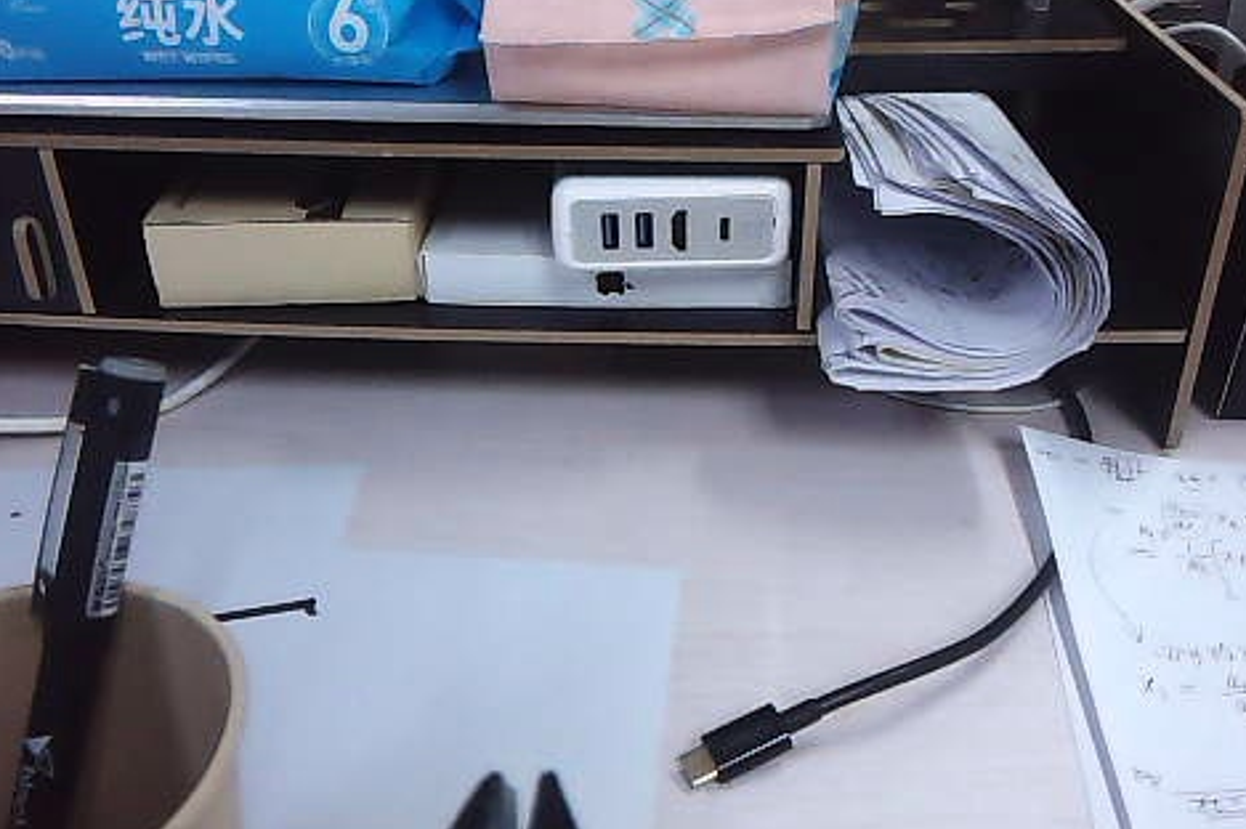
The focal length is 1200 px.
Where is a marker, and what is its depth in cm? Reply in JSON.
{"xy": [91, 498], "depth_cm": 20.3}
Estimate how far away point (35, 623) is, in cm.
21.2
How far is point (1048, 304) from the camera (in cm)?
35.8
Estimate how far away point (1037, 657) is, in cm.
32.7
